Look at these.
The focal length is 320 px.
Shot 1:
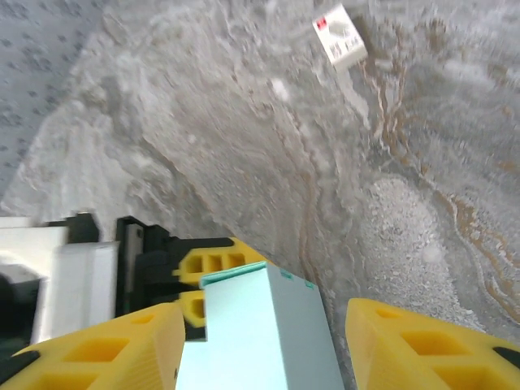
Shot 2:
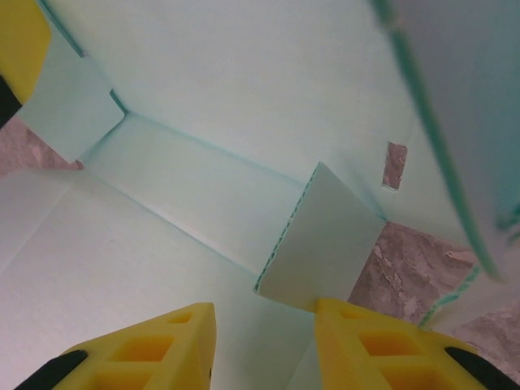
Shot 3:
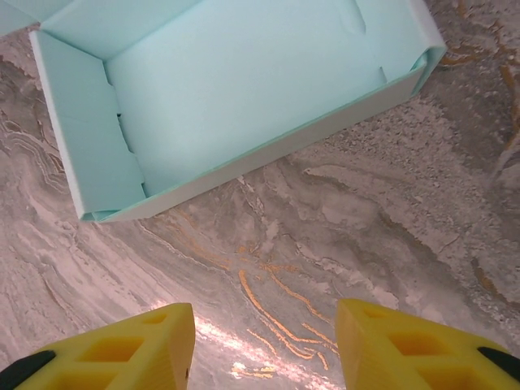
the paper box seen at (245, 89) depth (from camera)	16.5 centimeters
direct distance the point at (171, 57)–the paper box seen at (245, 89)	5.1 centimeters
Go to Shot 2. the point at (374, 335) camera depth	7.1 centimeters
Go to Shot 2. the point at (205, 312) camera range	8.4 centimeters
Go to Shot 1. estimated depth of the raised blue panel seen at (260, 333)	14.9 centimeters
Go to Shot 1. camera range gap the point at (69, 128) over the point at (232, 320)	34.7 centimeters
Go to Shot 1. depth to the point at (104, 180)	42.3 centimeters
